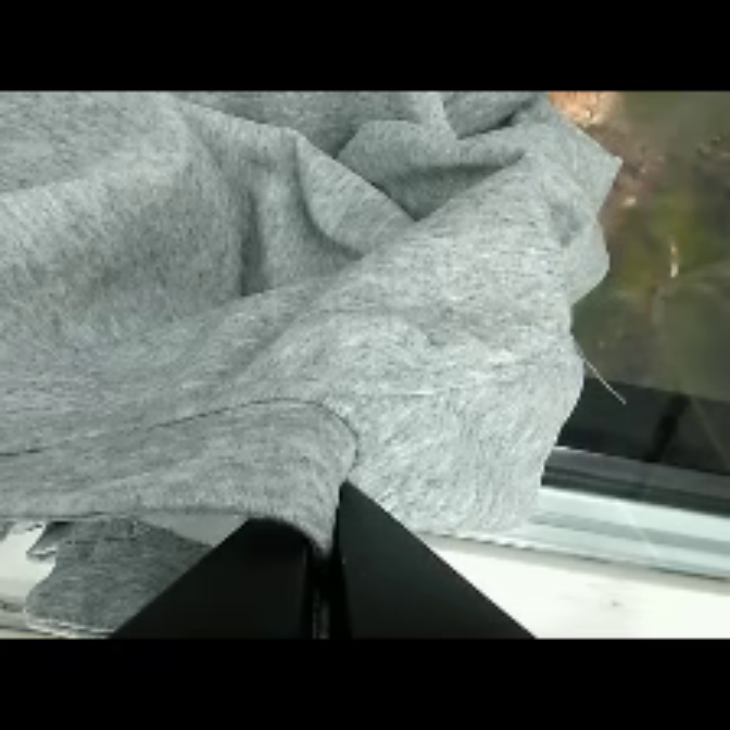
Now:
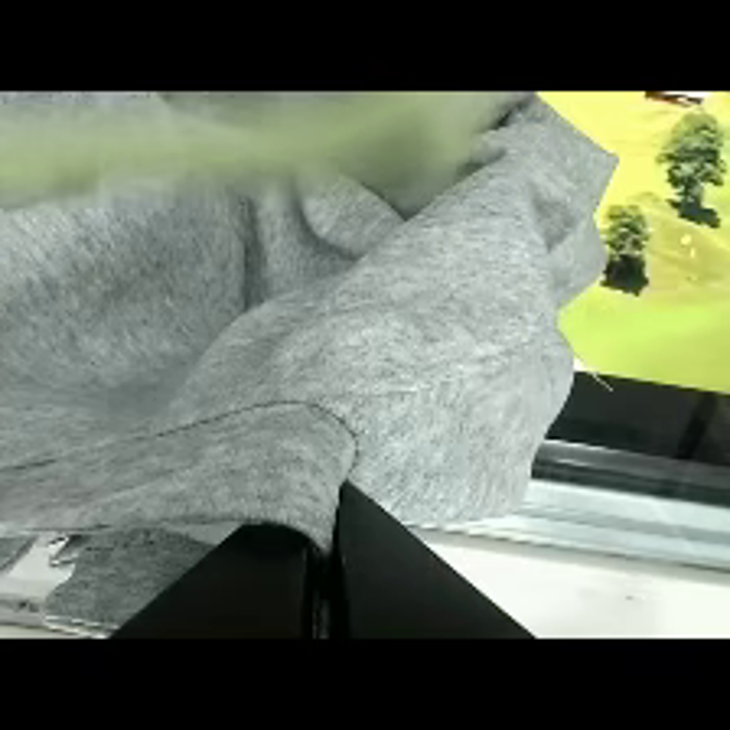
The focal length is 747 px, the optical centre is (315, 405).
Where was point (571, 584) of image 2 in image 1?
[544, 588]
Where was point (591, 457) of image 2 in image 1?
[563, 462]
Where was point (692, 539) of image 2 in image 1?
[659, 541]
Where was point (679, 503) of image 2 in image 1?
[647, 506]
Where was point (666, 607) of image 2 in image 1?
[634, 609]
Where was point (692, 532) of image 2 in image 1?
[659, 535]
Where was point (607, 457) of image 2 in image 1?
[579, 462]
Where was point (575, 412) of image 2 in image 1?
hidden
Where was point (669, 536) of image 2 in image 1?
[638, 538]
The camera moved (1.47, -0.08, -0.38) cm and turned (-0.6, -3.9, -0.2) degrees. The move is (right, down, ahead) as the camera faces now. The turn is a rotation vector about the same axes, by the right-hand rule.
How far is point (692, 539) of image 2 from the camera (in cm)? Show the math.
In image 1: (659, 541)
Lens distortion: small
Without the rotation = (659, 541) rotated by (0.6, 3.9, 0.2) degrees = (722, 539)
Parallax in x = 722 − 692 = 30 px
Pixels from centre = 722 − 315 = 407 px
Depth = (focal length × move right − pixels from centre × move ahead) / parallax = (747 × 1.47 − 407 × (-0.38)) / 30 = (1098.09 − (-154.66)) / 30 = 1252.75 / 30 = 41.8 cm
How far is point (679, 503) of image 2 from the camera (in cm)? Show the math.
In image 1: (647, 506)
Lens distortion: small
Without the rotation = (647, 506) rotated by (0.6, 3.9, 0.2) degrees = (709, 503)
Parallax in x = 709 − 679 = 30 px
Pixels from centre = 709 − 315 = 394 px
Depth = (focal length × move right − pixels from centre × move ahead) / parallax = (747 × 1.47 − 394 × (-0.38)) / 30 = (1098.09 − (-149.72)) / 30 = 1247.81 / 30 = 41.6 cm
